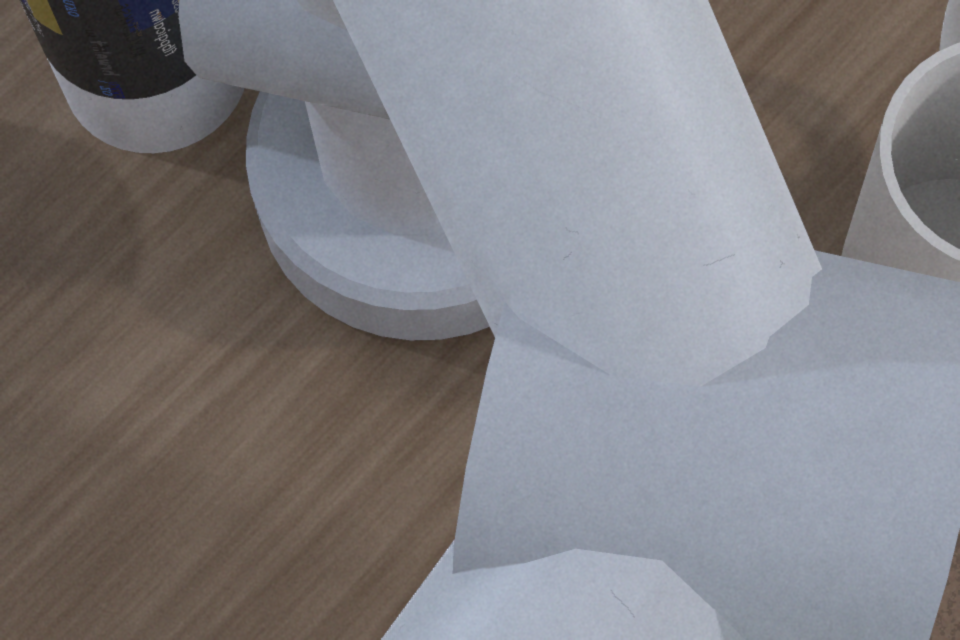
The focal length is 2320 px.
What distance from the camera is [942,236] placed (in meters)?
0.710

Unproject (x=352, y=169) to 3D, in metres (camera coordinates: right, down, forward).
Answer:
(-0.036, -0.042, 0.648)

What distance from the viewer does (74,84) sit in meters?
0.696

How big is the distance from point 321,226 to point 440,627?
0.908ft

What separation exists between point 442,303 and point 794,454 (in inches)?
11.14

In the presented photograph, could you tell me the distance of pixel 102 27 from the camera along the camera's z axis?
0.650 metres

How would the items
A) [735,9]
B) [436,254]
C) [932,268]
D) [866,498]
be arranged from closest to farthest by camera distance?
[866,498] < [932,268] < [436,254] < [735,9]

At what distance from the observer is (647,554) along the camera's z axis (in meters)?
0.413

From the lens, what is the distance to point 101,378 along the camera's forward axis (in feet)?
2.320

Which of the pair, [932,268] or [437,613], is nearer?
[437,613]

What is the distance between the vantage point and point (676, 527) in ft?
1.341

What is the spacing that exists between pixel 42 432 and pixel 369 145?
0.499ft

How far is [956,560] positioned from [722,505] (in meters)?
0.288

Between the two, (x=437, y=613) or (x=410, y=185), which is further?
(x=410, y=185)

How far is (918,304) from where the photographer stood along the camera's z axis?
419 mm

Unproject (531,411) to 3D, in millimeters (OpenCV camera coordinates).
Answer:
(9, 16, 409)

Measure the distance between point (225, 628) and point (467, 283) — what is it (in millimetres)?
124

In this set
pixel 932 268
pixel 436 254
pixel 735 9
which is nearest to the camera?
pixel 932 268

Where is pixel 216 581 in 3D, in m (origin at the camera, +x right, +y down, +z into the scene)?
(-0.078, 0.077, 0.685)

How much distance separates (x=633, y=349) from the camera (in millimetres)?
406

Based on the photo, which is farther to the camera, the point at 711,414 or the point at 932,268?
the point at 932,268

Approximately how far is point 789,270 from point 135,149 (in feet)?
1.176

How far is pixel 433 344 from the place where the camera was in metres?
0.707
